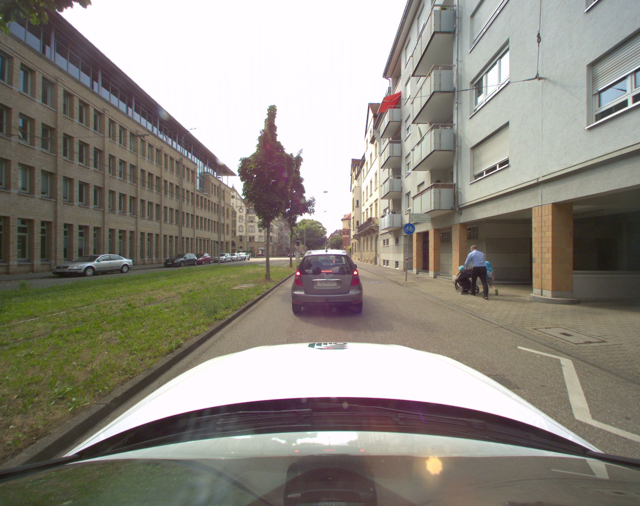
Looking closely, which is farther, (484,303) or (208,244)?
(208,244)

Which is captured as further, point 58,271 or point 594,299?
point 58,271

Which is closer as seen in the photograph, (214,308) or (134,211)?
(214,308)

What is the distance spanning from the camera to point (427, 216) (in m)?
12.2

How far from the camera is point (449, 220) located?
12.1 meters

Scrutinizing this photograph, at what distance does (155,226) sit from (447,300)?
31.7 m

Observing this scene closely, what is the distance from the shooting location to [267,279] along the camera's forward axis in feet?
39.1

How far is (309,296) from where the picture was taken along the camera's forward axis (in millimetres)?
5556

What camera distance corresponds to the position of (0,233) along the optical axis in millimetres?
14883

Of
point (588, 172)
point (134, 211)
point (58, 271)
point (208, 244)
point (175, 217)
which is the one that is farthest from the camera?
point (208, 244)

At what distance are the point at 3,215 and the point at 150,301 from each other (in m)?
16.8

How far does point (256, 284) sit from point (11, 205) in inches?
711

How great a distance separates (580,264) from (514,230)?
346cm

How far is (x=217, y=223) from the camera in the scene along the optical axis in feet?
148

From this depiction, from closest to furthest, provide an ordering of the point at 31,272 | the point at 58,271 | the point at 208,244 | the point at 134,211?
1. the point at 58,271
2. the point at 31,272
3. the point at 134,211
4. the point at 208,244

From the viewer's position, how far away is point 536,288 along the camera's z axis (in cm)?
715

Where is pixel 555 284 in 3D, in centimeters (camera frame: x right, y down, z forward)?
(648, 90, 672)

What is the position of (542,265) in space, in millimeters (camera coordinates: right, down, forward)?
(6359, 402, 6977)

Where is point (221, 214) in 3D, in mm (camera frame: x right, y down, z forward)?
(-20020, -7103, 46329)

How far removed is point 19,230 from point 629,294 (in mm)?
29896

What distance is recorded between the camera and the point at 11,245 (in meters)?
15.1

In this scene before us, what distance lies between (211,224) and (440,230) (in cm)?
3878

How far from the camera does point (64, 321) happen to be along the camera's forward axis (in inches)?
198
